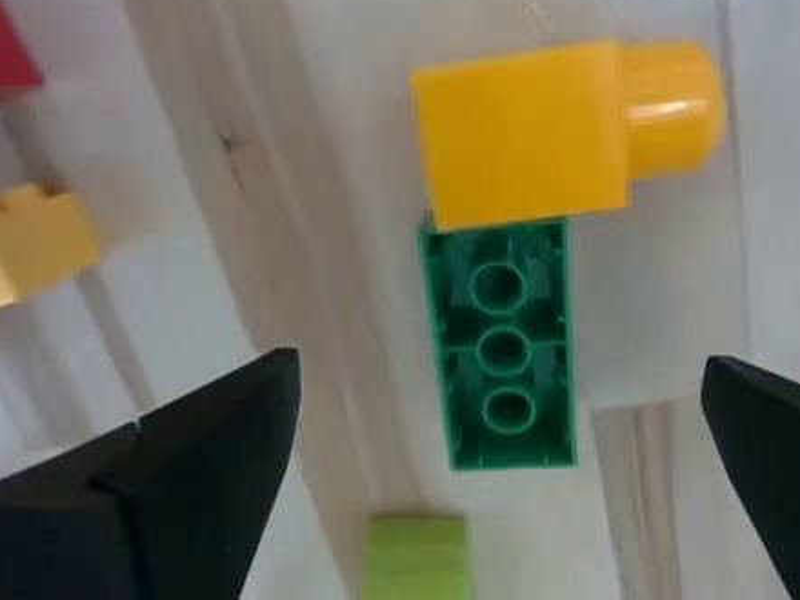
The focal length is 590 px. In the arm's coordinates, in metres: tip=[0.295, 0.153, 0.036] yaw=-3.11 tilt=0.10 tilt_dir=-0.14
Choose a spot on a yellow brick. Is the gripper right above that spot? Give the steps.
Yellow brick: pixel (568, 124)
Going straight down, the gripper lands at: (508, 319)
Gap right in the picture ≈ 0.010 m
Gap up in the picture ≈ 0.044 m
Picture right, in the arm's axes = (cos(yaw), sin(yaw)) = (cos(-3.11), sin(-3.11)) = (-1.000, -0.032)
Picture up, in the arm's axes = (-sin(yaw), cos(yaw)) = (0.032, -1.000)
Move = gap right × picture right + gap up × picture up = 0.010 × (-1.000, -0.032) + 0.044 × (0.032, -1.000) = (-0.009, -0.044) m
New position = tip + move = (0.295, 0.153) + (-0.009, -0.044) = (0.286, 0.109) m
Distance to move = √((-0.009)² + (-0.044)²) = 0.045 m
Lined up (within 0.02 m)? 0.045 ≥ 0.02, so no
